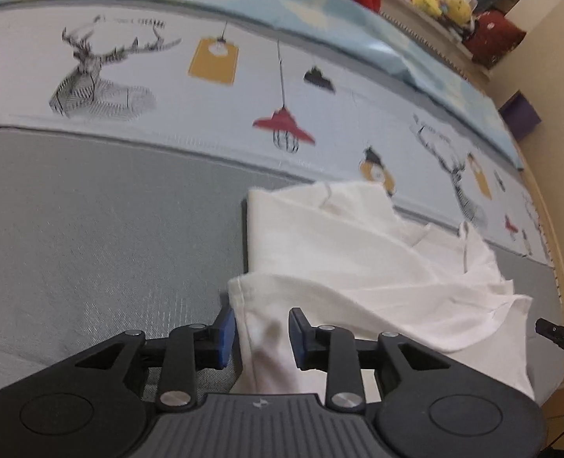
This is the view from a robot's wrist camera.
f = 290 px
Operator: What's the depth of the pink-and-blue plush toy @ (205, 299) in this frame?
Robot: no pink-and-blue plush toy visible
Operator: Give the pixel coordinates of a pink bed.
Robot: pink bed not found
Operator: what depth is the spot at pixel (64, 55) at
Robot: 246 mm
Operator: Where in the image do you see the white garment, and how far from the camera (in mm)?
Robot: (349, 263), 239 mm
